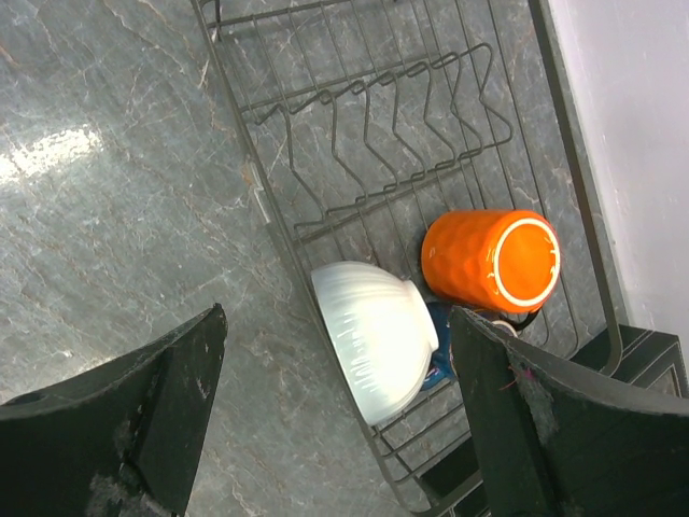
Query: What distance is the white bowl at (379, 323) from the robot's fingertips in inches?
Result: 4.5
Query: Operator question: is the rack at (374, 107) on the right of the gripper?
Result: yep
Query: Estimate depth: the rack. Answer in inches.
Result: 15.3
